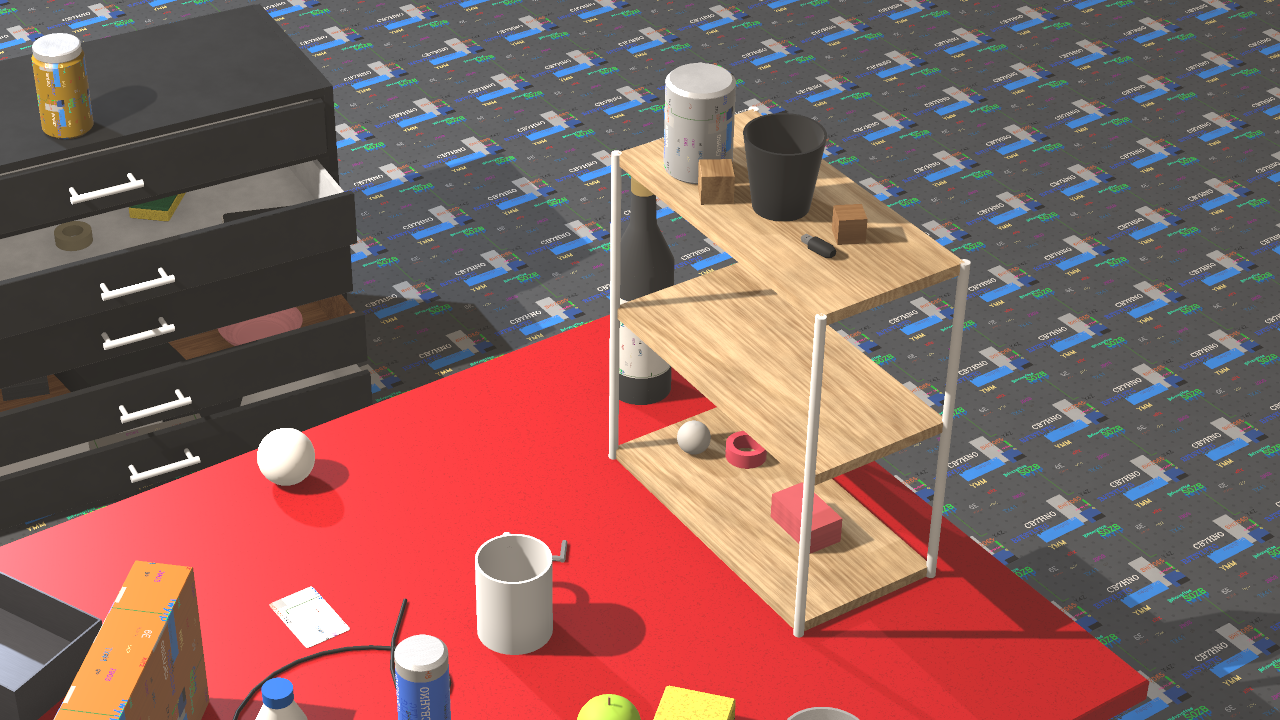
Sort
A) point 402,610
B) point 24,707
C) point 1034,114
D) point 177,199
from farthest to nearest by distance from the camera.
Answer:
1. point 1034,114
2. point 177,199
3. point 402,610
4. point 24,707

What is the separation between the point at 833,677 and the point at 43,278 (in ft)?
4.867

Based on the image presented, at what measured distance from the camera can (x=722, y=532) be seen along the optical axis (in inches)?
107.27

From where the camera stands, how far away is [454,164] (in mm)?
4571

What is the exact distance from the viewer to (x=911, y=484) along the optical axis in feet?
12.460

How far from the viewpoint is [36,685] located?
8.085ft

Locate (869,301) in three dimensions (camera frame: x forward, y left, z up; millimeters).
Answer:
(2396, -228, 58)

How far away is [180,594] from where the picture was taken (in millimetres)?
2372

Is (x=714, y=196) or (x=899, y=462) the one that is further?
(x=899, y=462)

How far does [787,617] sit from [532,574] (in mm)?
281

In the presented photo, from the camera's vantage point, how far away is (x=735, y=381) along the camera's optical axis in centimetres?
261.9

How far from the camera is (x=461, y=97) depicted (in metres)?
4.781

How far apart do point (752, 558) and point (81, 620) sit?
2.398 ft

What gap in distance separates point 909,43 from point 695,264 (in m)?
0.960

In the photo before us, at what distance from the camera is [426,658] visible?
2.372 meters

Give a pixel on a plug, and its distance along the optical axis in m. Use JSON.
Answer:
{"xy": [819, 246], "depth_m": 2.449}

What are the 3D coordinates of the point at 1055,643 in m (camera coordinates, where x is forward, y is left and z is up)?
(2.602, -0.448, -0.306)

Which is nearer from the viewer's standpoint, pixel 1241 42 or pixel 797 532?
pixel 797 532

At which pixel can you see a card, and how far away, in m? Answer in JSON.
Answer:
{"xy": [309, 617], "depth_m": 2.617}
